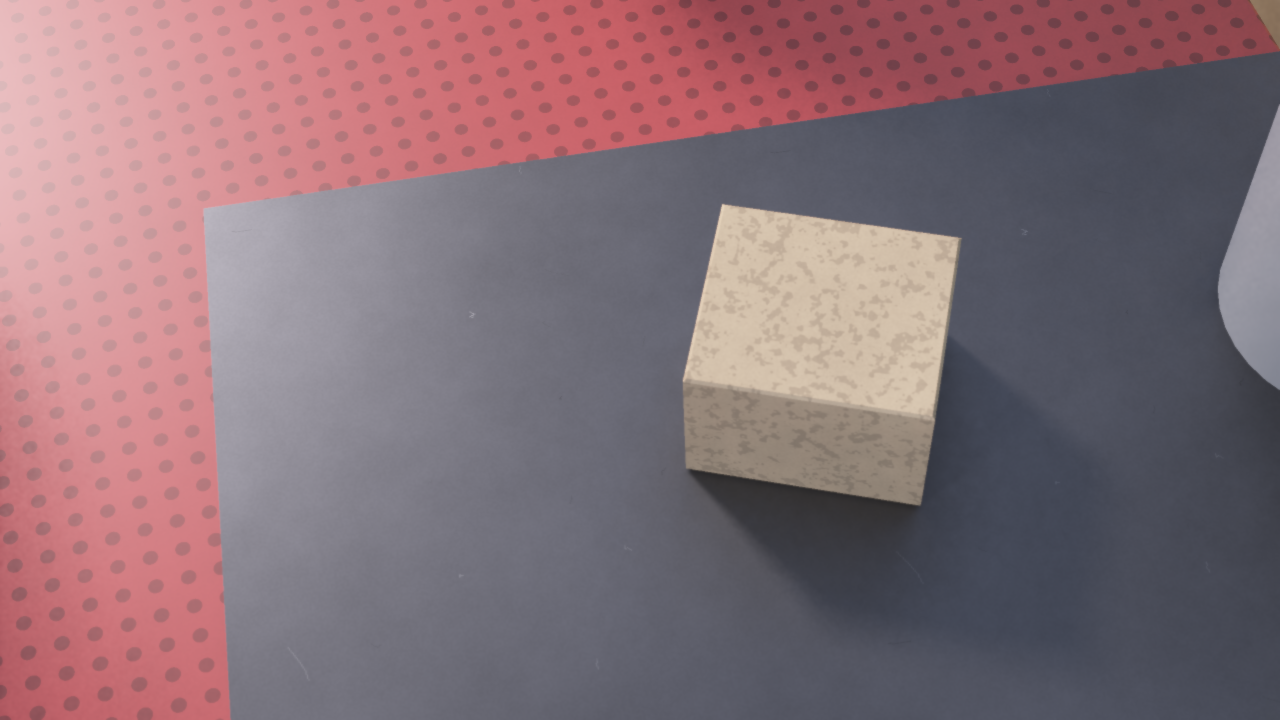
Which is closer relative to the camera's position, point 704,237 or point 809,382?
point 809,382

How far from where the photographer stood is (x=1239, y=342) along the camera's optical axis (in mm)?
593

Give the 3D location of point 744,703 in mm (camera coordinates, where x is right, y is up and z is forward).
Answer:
(28, -91, 544)

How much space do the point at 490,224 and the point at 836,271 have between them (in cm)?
12.3

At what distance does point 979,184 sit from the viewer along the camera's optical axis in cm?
63.0

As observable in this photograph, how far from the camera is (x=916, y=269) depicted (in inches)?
21.89

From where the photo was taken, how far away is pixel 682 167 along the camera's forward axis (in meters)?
0.64

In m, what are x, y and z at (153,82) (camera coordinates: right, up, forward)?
(-0.157, 0.090, 0.666)

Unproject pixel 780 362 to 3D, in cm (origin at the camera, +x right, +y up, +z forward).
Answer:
(3.7, -0.1, 54.2)

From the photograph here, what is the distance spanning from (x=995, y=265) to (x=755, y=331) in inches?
4.04

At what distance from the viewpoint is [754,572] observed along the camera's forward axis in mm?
564

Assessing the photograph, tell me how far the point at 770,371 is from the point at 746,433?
2.4 centimetres

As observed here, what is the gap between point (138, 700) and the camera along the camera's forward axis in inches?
21.77

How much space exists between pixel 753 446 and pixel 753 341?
0.108 feet

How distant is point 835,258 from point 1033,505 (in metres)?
0.09

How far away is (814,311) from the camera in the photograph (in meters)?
0.55

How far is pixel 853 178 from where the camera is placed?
633 mm

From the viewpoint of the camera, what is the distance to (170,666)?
558 mm

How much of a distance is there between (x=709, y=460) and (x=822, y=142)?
0.12 meters

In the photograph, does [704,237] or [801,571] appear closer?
[801,571]
